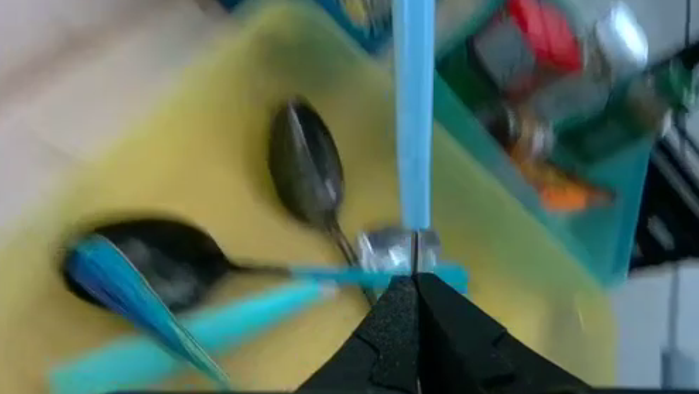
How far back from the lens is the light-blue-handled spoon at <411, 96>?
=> around 9.7cm
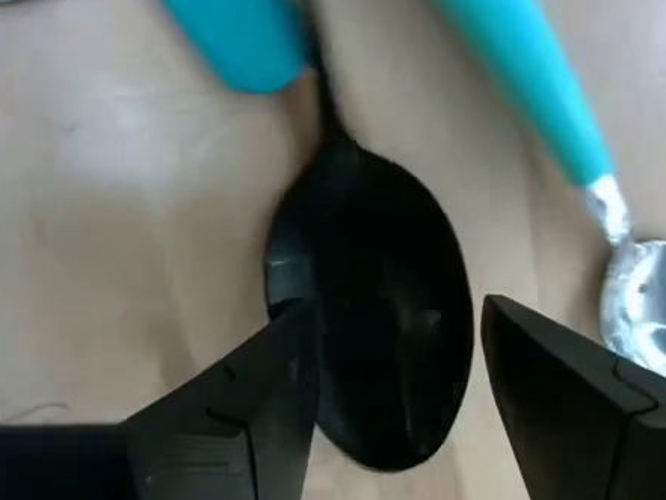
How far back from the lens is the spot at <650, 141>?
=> around 12.2cm
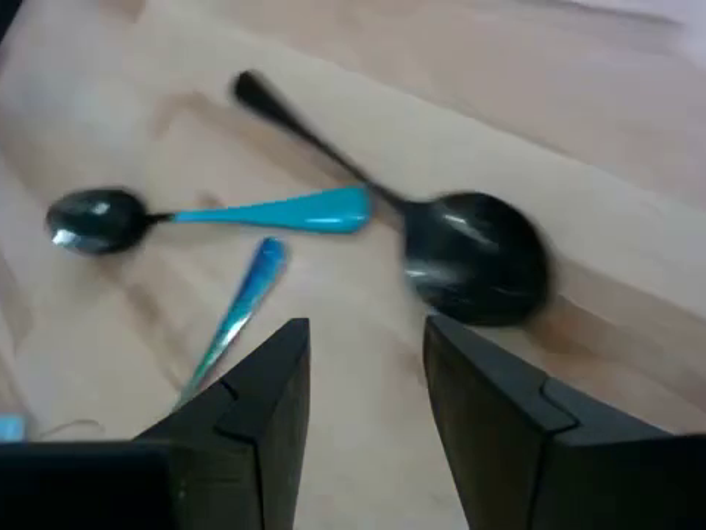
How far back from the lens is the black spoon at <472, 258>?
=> around 16.2cm
